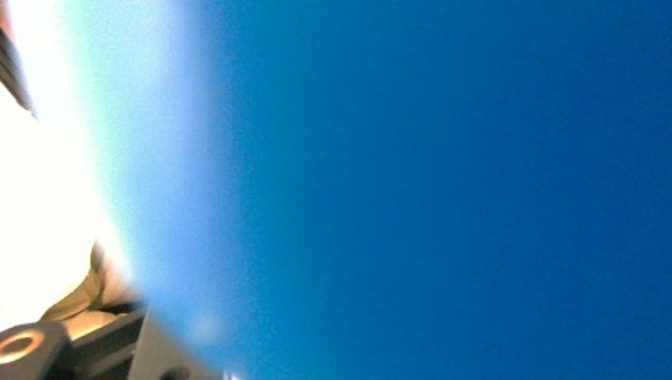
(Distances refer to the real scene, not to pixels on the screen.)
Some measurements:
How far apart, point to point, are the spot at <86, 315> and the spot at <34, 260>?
approx. 66 mm
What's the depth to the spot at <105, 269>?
approx. 334 mm
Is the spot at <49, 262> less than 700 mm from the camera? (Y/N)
Y
